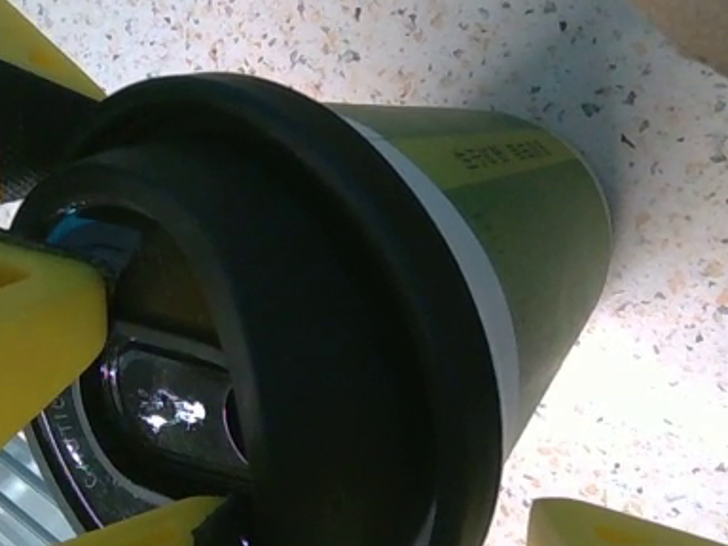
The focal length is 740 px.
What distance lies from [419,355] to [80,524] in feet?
0.231

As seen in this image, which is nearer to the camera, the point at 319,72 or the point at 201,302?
the point at 201,302

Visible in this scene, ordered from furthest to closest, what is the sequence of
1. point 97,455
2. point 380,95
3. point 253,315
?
1. point 380,95
2. point 97,455
3. point 253,315

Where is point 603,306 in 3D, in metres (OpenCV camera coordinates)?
(0.062, 0.009, 0.190)

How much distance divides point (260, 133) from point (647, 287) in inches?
4.95

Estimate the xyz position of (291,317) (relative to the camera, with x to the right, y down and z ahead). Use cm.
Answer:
(-0.8, 0.5, 8.0)

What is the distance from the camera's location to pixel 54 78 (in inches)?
4.68

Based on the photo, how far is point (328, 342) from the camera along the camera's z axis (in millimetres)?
82

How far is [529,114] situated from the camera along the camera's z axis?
0.189 metres

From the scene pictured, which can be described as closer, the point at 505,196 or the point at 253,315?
the point at 253,315

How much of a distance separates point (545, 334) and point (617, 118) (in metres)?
0.084

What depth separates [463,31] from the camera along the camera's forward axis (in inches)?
7.58

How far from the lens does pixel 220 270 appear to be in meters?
0.079

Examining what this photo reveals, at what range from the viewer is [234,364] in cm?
7.8

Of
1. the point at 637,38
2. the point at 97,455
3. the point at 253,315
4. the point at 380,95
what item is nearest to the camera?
the point at 253,315

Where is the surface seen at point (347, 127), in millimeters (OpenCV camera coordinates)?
(-2, -18, 91)

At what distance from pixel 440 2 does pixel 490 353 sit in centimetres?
13.4

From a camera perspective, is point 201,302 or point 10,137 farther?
point 10,137

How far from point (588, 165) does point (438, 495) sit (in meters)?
0.113

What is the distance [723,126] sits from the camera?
6.49 inches

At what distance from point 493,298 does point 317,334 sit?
0.087 ft

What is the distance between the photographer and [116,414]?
0.112 m

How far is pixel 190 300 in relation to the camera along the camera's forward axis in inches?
3.62
